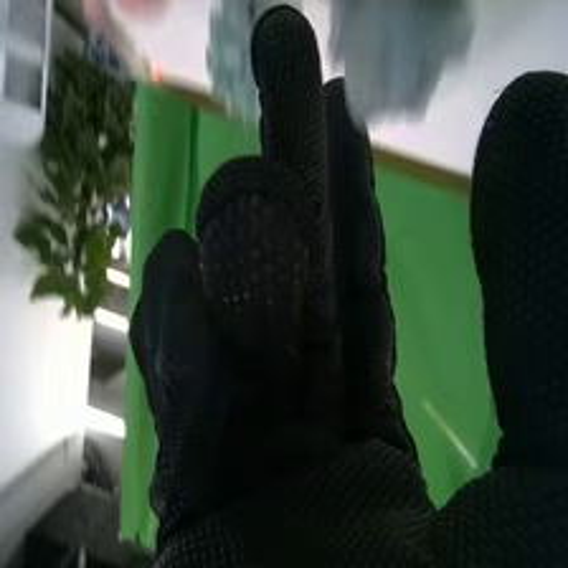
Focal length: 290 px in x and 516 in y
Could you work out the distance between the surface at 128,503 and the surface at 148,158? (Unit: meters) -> 0.89 m.
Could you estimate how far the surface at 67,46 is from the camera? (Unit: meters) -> 2.17 m.
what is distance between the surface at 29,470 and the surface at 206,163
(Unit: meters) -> 2.57 m.
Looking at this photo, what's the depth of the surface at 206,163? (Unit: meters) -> 1.24 m.
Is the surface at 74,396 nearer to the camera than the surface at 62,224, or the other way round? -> The surface at 62,224.
